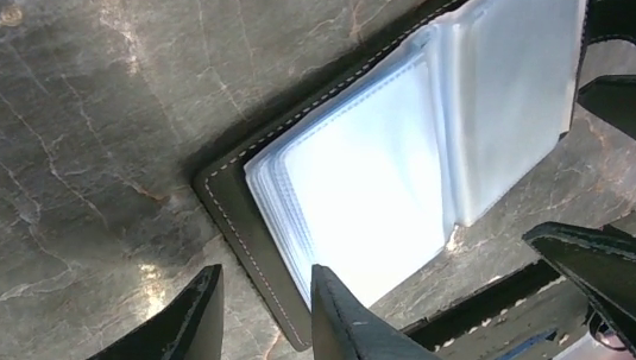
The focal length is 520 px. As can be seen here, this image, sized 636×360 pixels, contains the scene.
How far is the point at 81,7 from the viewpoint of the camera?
0.10 metres

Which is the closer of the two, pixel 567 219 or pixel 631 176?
pixel 567 219

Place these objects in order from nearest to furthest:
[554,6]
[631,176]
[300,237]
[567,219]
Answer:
[300,237]
[554,6]
[567,219]
[631,176]

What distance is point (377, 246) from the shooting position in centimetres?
18.3

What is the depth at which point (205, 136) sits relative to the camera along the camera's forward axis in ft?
0.42

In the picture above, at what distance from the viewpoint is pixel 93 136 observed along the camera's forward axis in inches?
4.37

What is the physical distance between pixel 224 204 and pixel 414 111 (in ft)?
0.21

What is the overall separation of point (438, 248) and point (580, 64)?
0.296 ft

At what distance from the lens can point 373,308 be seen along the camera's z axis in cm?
22.5

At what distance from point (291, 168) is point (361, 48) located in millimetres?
39

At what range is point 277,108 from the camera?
0.14 metres

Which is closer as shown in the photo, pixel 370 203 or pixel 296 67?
pixel 296 67

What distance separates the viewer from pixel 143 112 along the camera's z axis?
116 millimetres

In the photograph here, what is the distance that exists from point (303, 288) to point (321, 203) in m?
0.04

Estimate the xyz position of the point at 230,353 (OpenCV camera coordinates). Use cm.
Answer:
(-3.2, 6.2, 18.0)

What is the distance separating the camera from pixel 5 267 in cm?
11.2

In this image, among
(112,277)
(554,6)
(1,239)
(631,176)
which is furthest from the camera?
(631,176)

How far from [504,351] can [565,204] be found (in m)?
0.12

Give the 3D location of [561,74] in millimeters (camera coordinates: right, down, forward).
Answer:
(91, -40, 205)

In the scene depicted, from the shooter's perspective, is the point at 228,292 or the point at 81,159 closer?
the point at 81,159

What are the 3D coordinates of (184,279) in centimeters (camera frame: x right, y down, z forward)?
(-4.0, 3.0, 14.9)

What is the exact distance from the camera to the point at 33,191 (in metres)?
0.11
